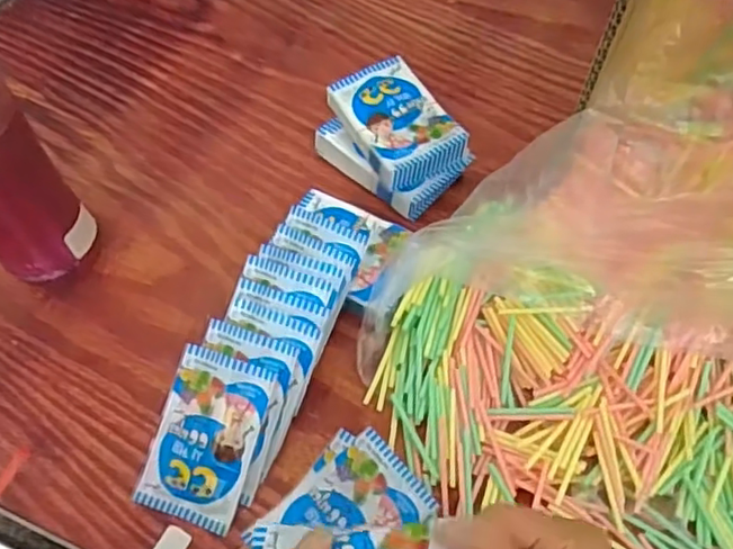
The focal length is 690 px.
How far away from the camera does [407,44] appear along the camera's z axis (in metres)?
0.665

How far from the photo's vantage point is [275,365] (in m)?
0.444

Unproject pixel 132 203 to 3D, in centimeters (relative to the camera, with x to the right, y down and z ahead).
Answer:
(-18.9, -5.8, 56.6)

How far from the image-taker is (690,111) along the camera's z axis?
455mm

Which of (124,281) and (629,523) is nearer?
(629,523)

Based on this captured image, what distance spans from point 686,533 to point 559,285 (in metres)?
0.169

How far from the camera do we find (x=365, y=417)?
1.525ft

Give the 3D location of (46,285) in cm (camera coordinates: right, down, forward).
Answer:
(-23.9, 0.8, 52.7)

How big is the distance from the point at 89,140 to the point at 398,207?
0.279 m

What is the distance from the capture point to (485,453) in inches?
17.40

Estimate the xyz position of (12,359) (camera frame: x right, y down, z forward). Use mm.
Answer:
(-250, 60, 500)

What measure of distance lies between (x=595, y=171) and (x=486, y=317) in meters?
0.122

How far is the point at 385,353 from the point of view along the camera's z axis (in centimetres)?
48.6

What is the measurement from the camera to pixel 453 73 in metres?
0.644

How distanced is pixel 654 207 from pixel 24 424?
44.2cm

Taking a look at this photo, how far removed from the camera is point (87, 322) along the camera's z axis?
0.509 meters

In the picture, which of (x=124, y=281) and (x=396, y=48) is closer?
(x=124, y=281)

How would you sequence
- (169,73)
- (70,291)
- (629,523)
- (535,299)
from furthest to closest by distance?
(169,73), (70,291), (535,299), (629,523)

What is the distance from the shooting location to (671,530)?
41.3cm

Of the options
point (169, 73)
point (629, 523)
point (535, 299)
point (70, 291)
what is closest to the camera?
point (629, 523)

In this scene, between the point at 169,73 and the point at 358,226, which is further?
the point at 169,73

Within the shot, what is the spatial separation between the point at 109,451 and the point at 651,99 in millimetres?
428

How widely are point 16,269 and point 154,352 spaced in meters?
0.113
